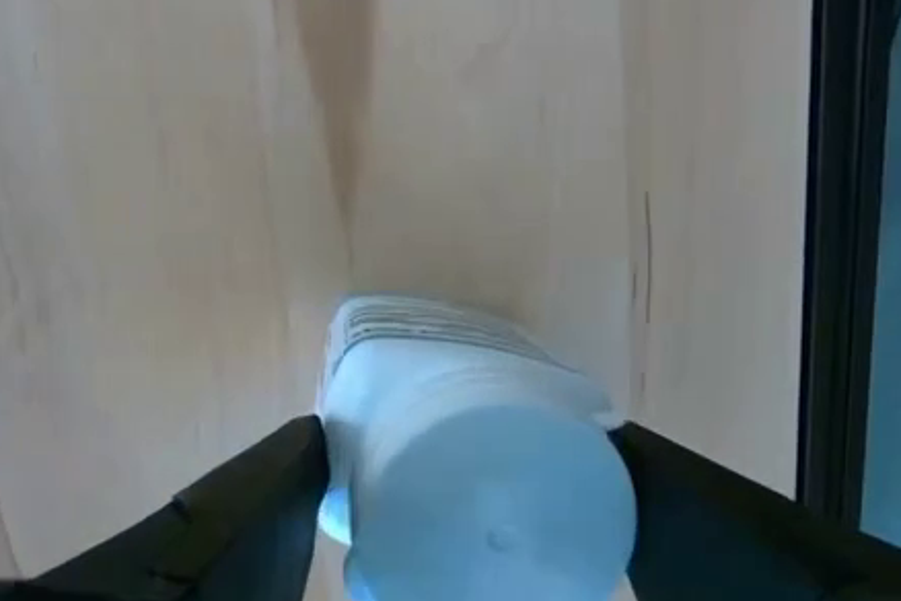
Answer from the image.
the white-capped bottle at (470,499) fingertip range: 1.0 in
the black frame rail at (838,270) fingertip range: 5.3 in
